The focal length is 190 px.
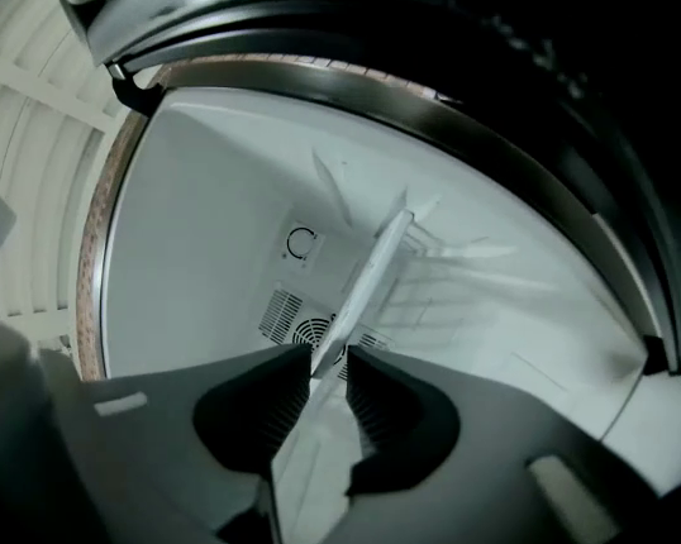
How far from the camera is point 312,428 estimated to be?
0.983ft

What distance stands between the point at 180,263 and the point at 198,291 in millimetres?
47

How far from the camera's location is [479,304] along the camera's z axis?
0.253 metres

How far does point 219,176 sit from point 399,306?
26.4cm

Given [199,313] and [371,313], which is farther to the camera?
[371,313]

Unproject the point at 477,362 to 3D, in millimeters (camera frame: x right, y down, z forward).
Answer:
(220, 148, 261)

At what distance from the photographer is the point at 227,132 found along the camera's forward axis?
0.278 ft

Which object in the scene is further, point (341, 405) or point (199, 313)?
point (341, 405)

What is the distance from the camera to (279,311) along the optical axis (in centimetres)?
28.9

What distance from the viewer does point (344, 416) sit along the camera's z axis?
29.5 centimetres

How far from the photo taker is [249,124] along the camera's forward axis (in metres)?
0.069

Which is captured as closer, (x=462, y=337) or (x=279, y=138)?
(x=279, y=138)

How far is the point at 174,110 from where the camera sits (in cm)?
6.6

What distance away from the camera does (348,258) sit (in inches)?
10.56

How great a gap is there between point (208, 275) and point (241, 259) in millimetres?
51

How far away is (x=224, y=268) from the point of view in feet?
0.661

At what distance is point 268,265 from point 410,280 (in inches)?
8.26

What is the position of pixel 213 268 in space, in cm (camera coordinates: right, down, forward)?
(-13.8, -0.1, 18.3)

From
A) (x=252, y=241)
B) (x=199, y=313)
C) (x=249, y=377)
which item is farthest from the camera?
(x=252, y=241)

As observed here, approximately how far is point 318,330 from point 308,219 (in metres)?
0.163

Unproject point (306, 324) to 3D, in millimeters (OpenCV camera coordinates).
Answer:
(-49, 79, 279)

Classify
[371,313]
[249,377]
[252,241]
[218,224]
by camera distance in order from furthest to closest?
[371,313]
[252,241]
[218,224]
[249,377]

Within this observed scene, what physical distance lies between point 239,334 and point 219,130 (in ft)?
1.012
